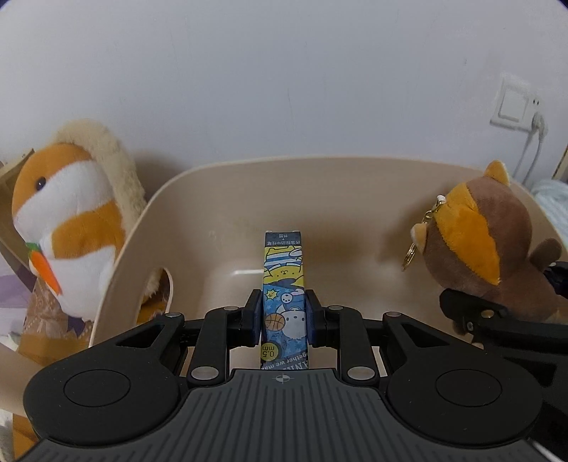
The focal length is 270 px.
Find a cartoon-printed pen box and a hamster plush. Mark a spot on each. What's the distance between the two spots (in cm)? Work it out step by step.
Cartoon-printed pen box: pixel (284, 340), depth ~ 11.5 cm
Hamster plush: pixel (474, 246), depth ~ 10.9 cm
Offset across the image ~ 10.5 cm
Depth offset = 11.5 - 10.9 = 0.6 cm
Distance = sqrt(offset across the image**2 + depth offset**2) = sqrt(10.5**2 + 0.6**2) = 10.5 cm
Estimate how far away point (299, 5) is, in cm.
18.0
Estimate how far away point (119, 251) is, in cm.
15.9
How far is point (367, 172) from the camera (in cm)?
16.9
